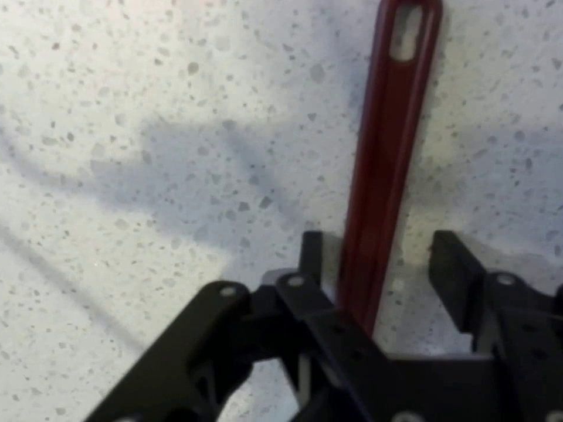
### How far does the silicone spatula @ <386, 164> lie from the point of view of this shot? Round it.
Looking through the camera, the silicone spatula @ <386, 164> is about 15 centimetres away.

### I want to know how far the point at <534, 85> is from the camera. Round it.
From the lens, the point at <534, 85> is about 14 centimetres away.

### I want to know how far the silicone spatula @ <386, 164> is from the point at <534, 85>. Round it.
Taking depth into account, the silicone spatula @ <386, 164> and the point at <534, 85> are 6 centimetres apart.

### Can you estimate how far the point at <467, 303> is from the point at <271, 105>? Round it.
distance from the point at <271, 105> to the point at <467, 303> is roughly 9 centimetres

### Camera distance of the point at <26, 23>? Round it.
The range from the camera to the point at <26, 23> is 14 centimetres.

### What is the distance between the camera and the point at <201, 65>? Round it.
Measured from the camera, the point at <201, 65> is 14 centimetres away.

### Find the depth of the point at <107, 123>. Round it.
From the viewpoint of this photo, the point at <107, 123> is 15 centimetres away.

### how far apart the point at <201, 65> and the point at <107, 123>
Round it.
The distance of the point at <201, 65> from the point at <107, 123> is about 4 centimetres.

